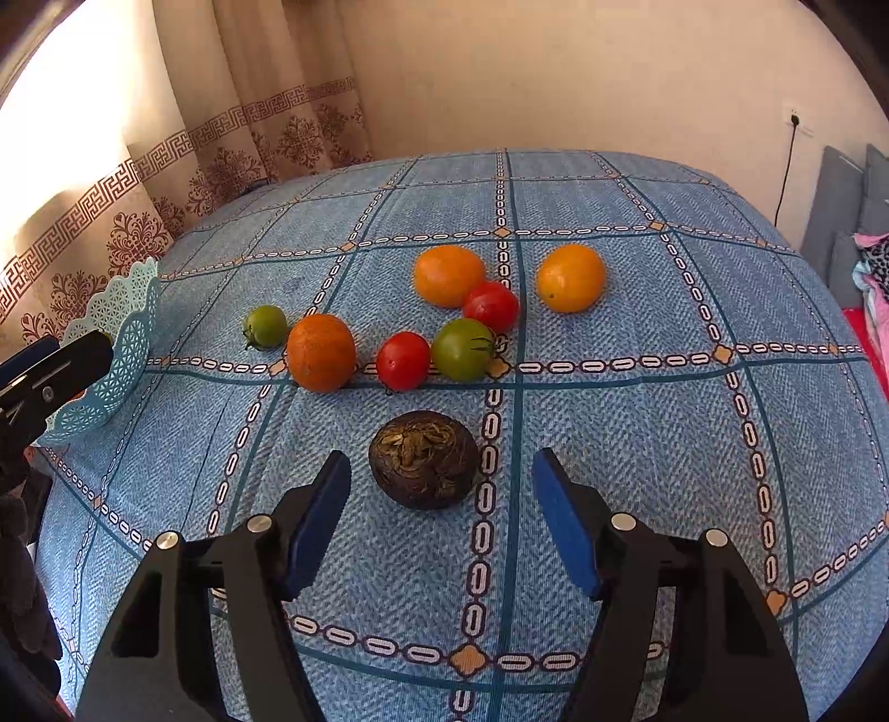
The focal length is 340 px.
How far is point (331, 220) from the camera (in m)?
0.309
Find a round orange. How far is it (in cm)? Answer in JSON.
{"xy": [445, 271], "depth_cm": 18.3}
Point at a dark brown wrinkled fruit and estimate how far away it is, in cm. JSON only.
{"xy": [424, 455], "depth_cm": 11.7}
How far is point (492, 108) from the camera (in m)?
0.809
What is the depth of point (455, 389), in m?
0.162
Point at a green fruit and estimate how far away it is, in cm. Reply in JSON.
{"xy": [464, 344], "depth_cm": 14.9}
